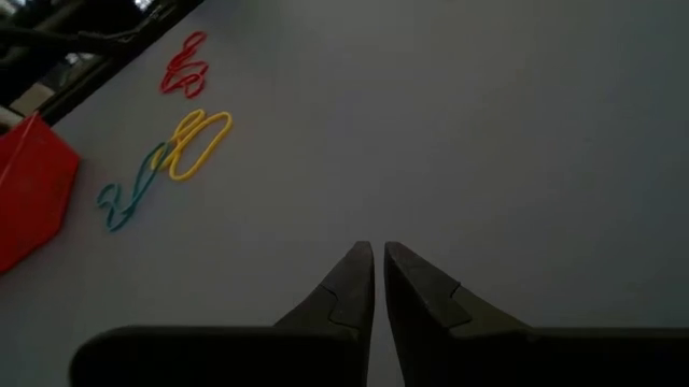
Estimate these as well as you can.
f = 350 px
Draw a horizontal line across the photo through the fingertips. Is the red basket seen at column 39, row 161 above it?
Yes.

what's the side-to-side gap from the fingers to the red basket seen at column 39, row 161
Something like 30.7 cm left.

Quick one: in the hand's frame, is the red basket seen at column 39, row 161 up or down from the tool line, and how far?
You'd move 3.0 cm down.

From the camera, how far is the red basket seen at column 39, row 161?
Estimated at 33.3 cm.

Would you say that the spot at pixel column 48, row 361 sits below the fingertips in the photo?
Yes.

